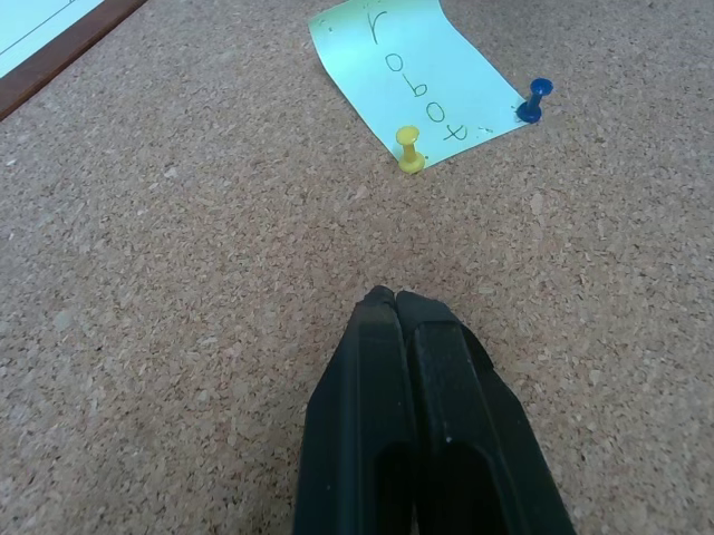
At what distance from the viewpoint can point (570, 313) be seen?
0.10m

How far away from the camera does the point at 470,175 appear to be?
131mm

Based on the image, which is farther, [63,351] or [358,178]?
[358,178]

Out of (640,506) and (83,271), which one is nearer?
(640,506)

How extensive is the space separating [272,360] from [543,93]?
11.1 cm

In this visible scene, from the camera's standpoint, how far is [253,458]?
0.297ft

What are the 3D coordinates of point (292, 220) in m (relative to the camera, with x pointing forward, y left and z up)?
(0.125, 0.018, 0.014)

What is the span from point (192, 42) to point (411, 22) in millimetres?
90

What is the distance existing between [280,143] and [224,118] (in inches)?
1.00

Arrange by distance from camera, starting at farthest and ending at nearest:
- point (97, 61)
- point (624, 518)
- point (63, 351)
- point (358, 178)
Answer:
point (97, 61) → point (358, 178) → point (63, 351) → point (624, 518)

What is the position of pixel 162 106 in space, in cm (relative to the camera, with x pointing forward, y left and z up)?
(15.8, 7.0, 6.0)

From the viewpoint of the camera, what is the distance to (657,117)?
0.14 metres

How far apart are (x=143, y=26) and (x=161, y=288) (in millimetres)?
144

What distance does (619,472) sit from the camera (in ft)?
0.28

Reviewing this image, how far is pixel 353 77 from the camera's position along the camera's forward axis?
15.9 cm

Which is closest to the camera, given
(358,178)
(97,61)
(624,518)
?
(624,518)

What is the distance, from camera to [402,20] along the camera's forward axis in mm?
165

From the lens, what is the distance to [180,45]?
182 millimetres

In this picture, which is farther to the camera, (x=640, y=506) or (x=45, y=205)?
(x=45, y=205)

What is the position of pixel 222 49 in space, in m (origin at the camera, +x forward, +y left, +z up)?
(0.177, 0.054, 0.090)

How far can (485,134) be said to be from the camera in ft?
0.46

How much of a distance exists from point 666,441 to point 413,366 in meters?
0.06

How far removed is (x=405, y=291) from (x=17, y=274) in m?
0.11
